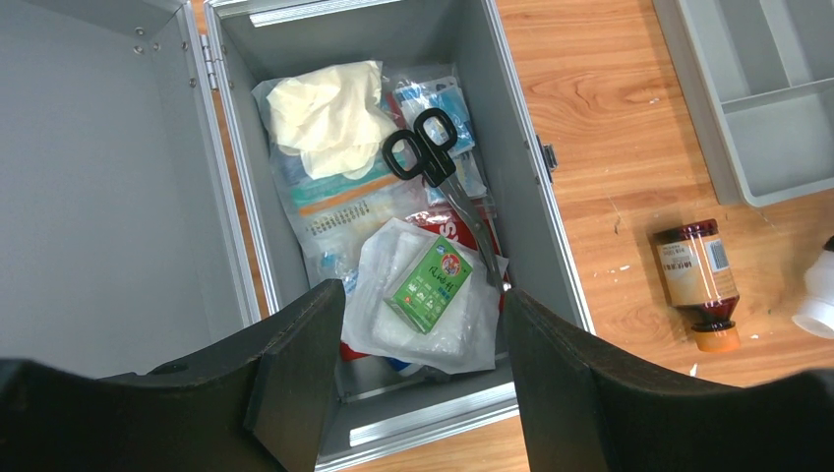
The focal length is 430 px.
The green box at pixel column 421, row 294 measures 3.5 cm across.
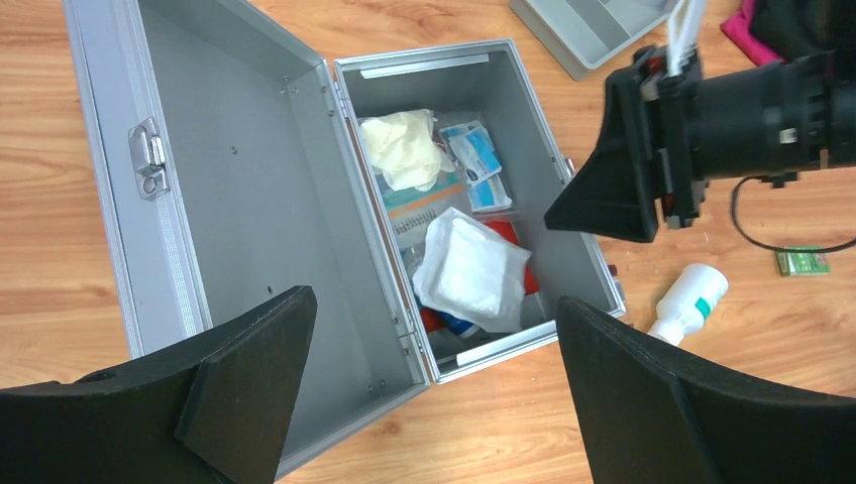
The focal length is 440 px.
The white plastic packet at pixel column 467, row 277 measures 9.9 cm across.
